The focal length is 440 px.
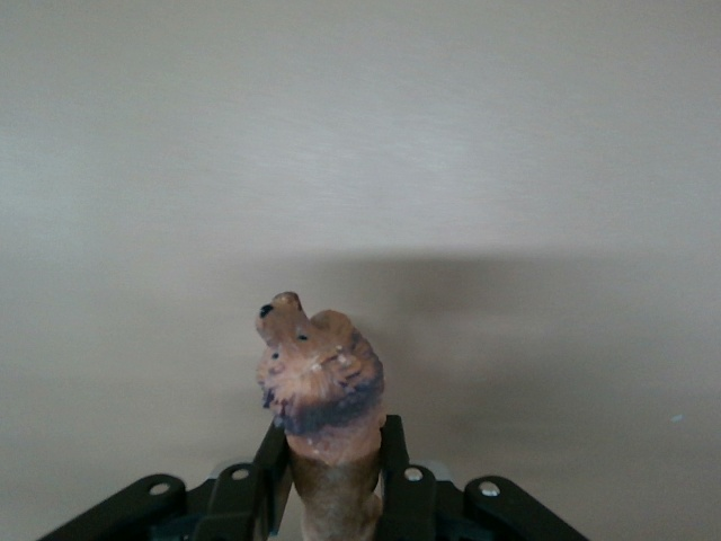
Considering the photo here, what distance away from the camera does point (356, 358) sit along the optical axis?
12.4 centimetres

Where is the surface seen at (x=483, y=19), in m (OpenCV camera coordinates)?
(0.055, -0.116, 0.197)

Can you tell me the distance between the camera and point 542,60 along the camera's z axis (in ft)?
0.647

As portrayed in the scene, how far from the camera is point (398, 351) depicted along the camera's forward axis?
0.222 m

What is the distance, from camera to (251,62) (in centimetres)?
21.0

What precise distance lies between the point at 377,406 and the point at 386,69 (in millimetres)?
155

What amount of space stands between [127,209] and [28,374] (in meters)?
0.114

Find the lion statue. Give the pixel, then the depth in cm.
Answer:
[320, 384], 12.1 cm

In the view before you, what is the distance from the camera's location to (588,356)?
0.212m

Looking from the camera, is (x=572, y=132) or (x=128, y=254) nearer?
(x=572, y=132)

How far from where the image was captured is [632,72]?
194 millimetres

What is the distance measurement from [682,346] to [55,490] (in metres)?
0.348

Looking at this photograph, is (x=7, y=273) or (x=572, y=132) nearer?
(x=572, y=132)

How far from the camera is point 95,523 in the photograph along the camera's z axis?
0.095 m

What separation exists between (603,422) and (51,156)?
0.314 m

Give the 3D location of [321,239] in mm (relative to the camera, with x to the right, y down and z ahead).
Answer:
(-21, -18, 218)

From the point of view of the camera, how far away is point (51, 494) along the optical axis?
254 millimetres

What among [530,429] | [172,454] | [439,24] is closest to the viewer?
[439,24]
